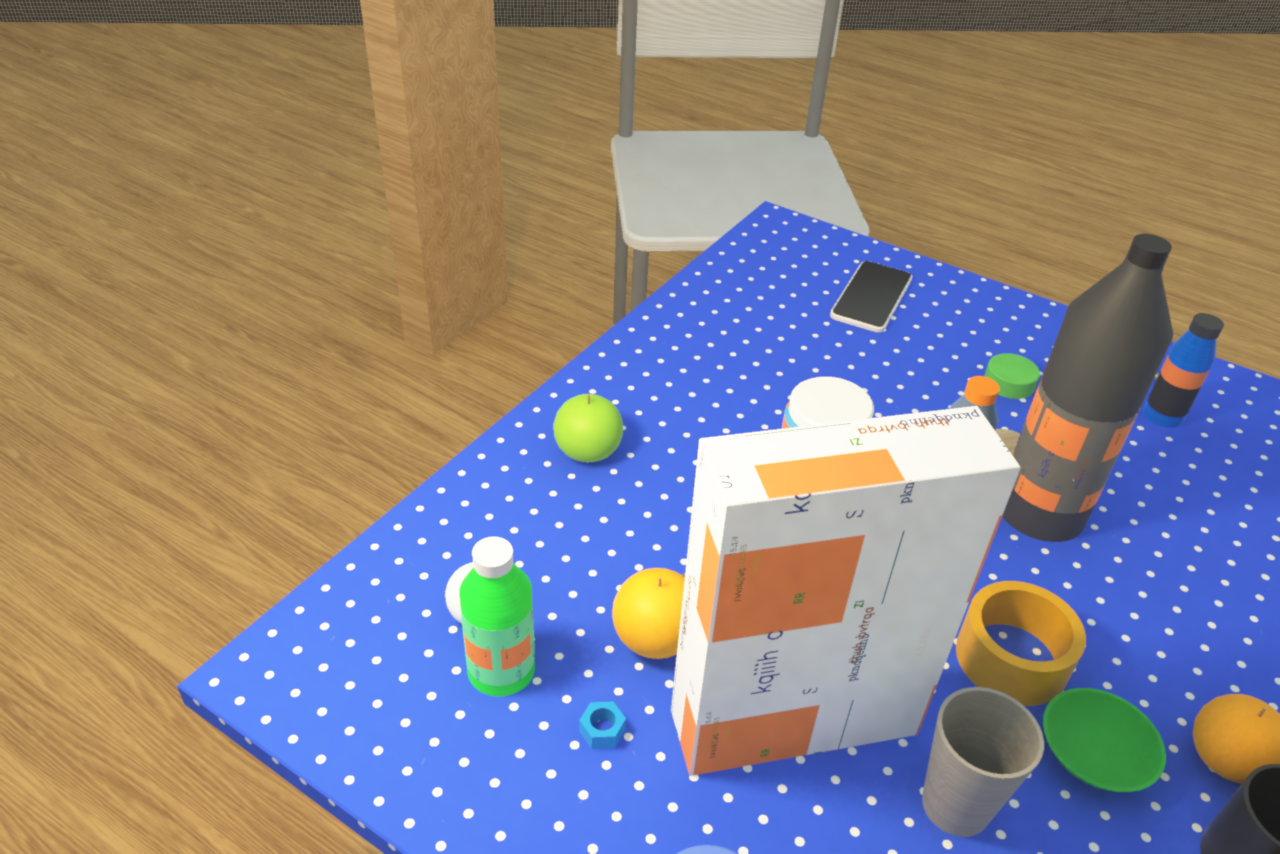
In this image, the depth of the cup near (985, 745) is roughly 79.7 cm.
Of the spot at (1146, 404) and the bottle near (1091, 394), the more remote from the camera is the spot at (1146, 404).
Looking through the camera, the spot at (1023, 48) is about 377.7 cm away.
Of the spot at (986, 626) and the spot at (945, 728), the one in front from the camera's view is the spot at (945, 728).
Between the spot at (286, 846) and the spot at (1273, 714), the one that comes first in depth is the spot at (1273, 714).
